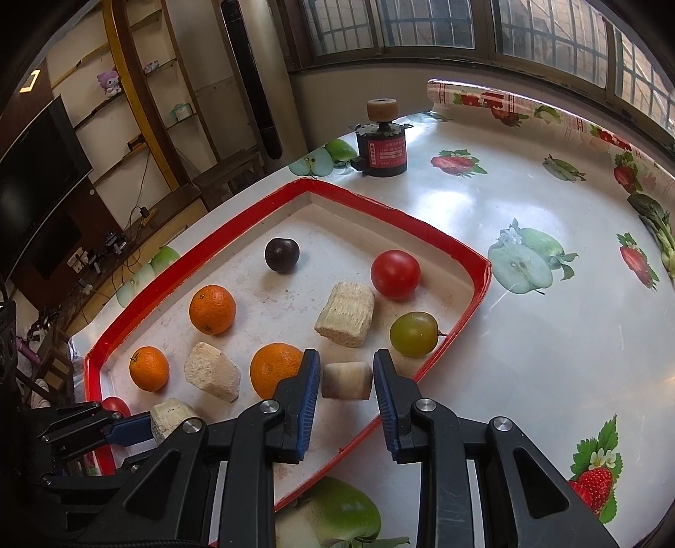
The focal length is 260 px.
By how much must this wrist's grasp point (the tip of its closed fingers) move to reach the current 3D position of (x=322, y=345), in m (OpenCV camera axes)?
(-0.015, -0.001, 0.033)

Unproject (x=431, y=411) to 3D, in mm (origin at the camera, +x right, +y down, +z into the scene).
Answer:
(29, 40, 76)

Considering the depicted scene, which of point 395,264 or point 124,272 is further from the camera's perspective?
point 124,272

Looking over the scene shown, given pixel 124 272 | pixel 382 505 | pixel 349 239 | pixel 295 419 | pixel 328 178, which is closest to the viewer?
pixel 295 419

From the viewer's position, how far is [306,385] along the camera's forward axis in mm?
93

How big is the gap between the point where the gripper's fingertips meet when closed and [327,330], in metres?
0.022

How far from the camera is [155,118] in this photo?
1.101 metres

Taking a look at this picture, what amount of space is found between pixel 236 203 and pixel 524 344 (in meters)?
0.301

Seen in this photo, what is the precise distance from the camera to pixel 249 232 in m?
0.239

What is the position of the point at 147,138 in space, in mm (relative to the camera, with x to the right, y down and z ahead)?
(-1355, -1047, 1158)

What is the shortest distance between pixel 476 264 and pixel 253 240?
0.659ft

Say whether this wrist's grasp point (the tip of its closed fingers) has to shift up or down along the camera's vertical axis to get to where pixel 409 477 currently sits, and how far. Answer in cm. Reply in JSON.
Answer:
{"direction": "down", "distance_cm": 6.1}

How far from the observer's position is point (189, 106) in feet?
3.986

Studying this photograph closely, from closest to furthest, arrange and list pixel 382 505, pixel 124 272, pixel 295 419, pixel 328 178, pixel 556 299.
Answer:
pixel 295 419 → pixel 382 505 → pixel 556 299 → pixel 328 178 → pixel 124 272

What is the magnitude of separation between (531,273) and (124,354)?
0.373 m

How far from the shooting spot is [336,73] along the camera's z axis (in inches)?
49.15

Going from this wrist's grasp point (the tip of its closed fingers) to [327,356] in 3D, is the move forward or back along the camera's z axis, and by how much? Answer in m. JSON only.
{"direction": "forward", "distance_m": 0.028}

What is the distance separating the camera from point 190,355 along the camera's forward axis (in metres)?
0.138

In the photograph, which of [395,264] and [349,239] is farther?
[349,239]

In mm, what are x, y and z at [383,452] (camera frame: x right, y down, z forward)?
(21, 87, 118)

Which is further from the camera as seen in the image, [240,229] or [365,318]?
[240,229]

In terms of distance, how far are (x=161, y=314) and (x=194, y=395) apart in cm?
10.2

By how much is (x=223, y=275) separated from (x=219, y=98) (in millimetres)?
2041

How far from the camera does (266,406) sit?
0.257ft

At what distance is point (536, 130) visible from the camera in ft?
1.006

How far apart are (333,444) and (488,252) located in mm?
182

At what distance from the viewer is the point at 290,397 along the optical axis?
0.087 meters
